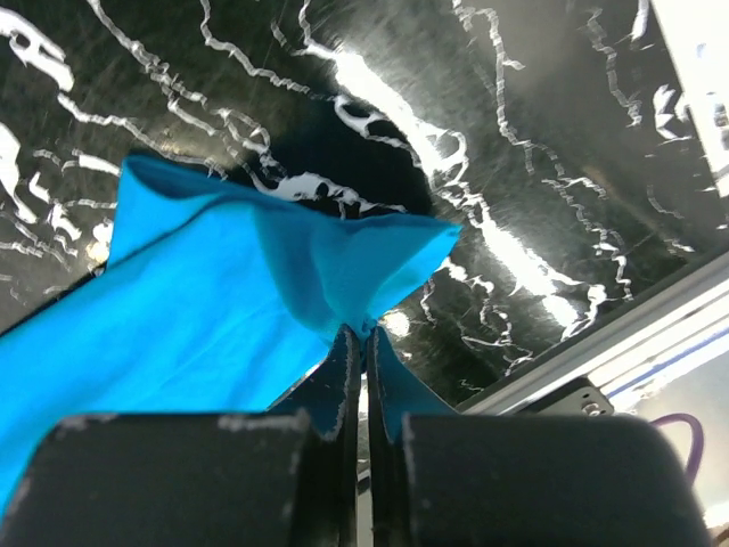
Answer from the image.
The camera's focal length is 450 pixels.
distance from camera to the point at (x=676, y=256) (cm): 30.2
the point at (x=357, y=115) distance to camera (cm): 21.0
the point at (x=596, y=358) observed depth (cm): 36.4
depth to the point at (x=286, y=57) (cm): 19.0
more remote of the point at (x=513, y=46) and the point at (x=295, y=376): point at (x=295, y=376)
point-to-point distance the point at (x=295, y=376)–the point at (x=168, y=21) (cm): 21.8
